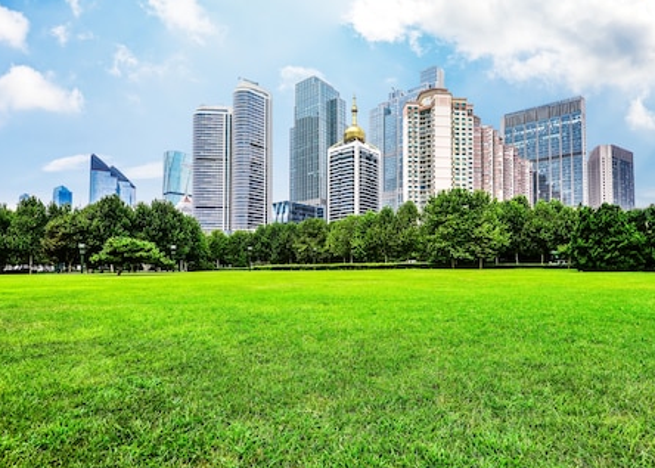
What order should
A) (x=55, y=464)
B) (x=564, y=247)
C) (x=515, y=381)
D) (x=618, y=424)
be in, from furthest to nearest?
(x=564, y=247) > (x=515, y=381) > (x=618, y=424) > (x=55, y=464)

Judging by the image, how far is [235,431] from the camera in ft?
10.4

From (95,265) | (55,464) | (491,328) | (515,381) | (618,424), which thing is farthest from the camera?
(95,265)

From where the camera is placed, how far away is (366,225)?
70.0m

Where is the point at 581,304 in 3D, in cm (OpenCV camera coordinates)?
(717, 201, 1161)

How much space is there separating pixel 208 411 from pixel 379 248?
65.1 m

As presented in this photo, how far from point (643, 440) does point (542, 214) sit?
6491cm

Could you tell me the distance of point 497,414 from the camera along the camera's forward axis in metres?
3.48

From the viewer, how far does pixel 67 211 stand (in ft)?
214

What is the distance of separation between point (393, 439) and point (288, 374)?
1992mm

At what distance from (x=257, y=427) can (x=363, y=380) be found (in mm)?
1552

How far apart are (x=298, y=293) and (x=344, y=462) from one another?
14.4 metres

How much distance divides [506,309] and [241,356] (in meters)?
7.66

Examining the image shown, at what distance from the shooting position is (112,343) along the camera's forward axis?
6788 millimetres

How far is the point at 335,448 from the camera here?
289cm

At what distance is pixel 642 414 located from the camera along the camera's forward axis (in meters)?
3.46

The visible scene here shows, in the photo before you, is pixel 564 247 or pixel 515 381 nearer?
pixel 515 381

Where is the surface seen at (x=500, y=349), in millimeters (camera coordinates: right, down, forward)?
(2521, 1680, 6008)

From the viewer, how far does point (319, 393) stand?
13.4ft

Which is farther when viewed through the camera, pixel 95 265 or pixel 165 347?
pixel 95 265

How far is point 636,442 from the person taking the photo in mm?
2908

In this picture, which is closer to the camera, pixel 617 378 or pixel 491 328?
pixel 617 378

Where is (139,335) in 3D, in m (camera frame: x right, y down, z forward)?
(-3.26, 1.79, 7.45)
